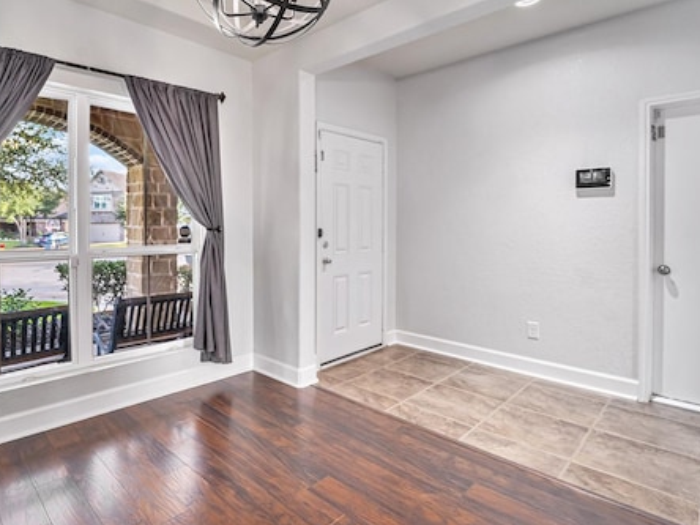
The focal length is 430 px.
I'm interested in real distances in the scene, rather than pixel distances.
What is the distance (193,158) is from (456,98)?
255 centimetres

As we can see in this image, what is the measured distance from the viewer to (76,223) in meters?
2.59

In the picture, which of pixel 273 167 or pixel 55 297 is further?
pixel 273 167

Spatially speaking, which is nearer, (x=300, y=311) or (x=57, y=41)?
(x=57, y=41)

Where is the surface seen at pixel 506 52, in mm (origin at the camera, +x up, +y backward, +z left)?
(1821, -3807, -1319)

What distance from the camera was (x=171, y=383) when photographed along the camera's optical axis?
10.3 feet

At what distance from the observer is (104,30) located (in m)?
2.57

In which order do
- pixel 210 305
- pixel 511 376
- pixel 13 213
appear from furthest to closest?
pixel 511 376 > pixel 210 305 > pixel 13 213

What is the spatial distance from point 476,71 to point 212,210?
269cm

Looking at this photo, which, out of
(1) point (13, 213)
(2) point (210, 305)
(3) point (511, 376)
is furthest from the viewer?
(3) point (511, 376)

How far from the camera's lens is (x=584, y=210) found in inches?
142

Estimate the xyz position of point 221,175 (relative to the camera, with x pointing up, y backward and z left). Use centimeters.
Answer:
(70, -330, 105)

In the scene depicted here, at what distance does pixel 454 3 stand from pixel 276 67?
59.7 inches

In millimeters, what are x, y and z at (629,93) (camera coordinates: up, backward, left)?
(1236, -3338, -1983)

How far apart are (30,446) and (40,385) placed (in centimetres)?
35

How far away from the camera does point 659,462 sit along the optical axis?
2.64 meters

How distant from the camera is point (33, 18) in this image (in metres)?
2.25

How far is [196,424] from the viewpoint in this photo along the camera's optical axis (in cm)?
271

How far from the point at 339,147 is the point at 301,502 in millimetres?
2845

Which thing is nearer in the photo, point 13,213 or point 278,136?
point 13,213

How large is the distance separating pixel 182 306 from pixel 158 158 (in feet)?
3.83

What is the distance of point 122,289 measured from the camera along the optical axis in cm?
291

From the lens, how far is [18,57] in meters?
2.15
